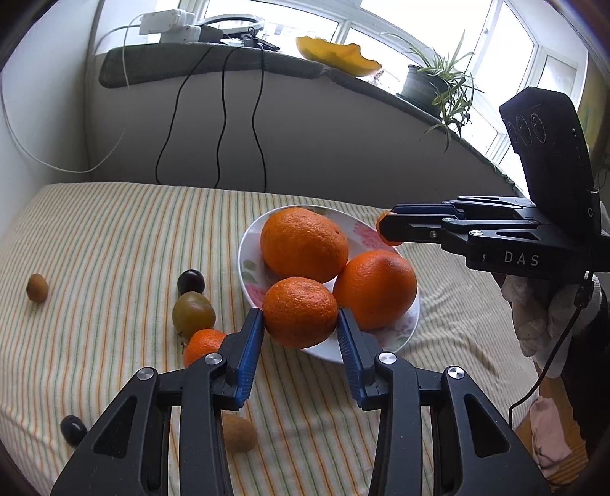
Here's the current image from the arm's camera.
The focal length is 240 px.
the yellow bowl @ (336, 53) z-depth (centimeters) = 31
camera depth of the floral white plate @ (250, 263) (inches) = 7
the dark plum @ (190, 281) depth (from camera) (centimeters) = 17
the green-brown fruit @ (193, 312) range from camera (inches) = 6
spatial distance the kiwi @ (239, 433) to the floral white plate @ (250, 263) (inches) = 5
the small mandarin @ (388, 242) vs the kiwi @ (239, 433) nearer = kiwi
